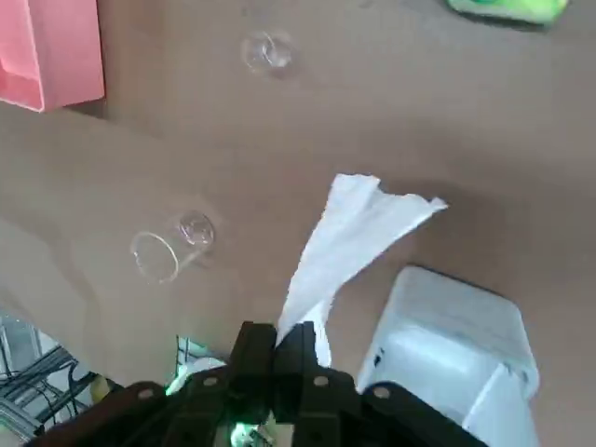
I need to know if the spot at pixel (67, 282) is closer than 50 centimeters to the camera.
Nope

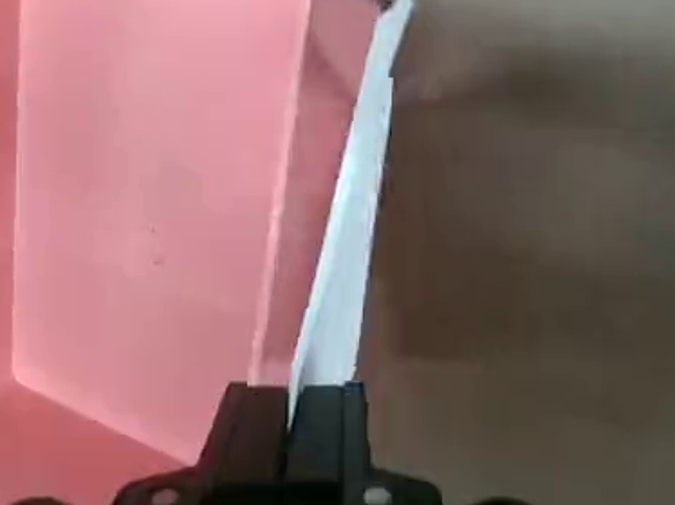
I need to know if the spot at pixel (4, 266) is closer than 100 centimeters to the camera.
Yep

